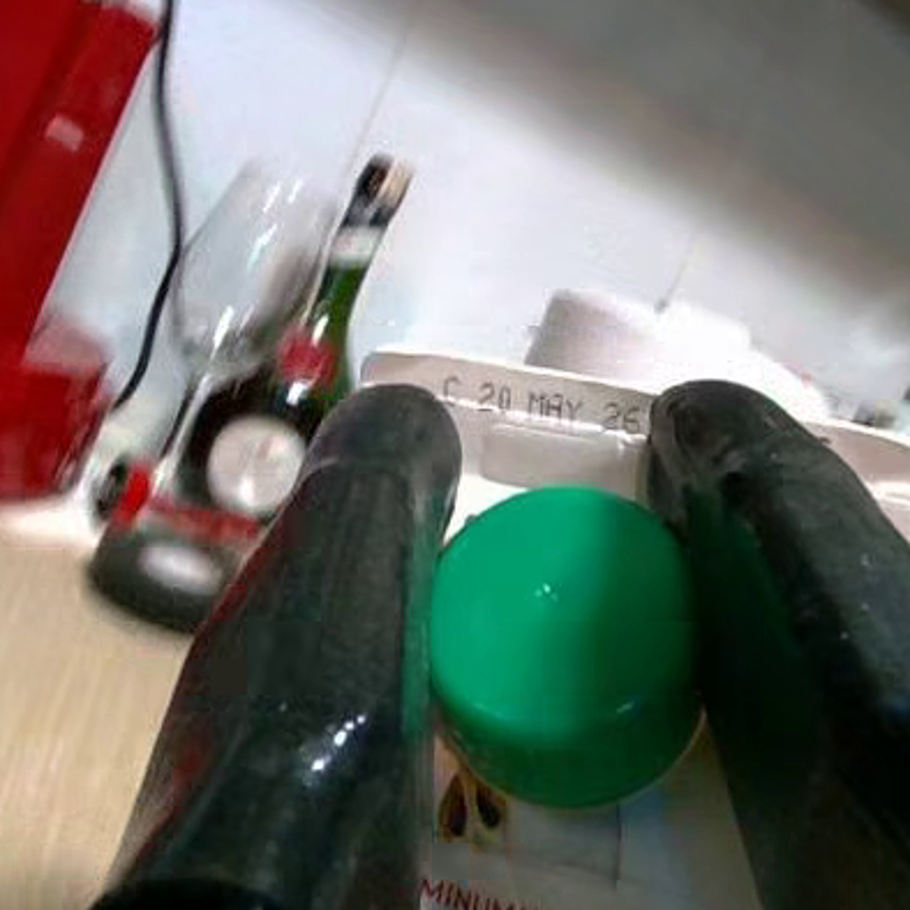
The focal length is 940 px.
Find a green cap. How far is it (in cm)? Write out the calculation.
Position in the image: (564, 606)
Edge pixels: (553, 488), (571, 806)
Span in pixels = sqrt((571 - 553)**2 + (806 - 488)**2) = 319 px
Real span ~ 2.8 cm
Depth = focal length * real span / span in pixels = 940 * 2.8 / 319 = 8.3 cm
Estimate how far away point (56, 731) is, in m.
0.268
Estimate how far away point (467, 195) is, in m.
0.714
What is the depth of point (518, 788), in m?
0.078
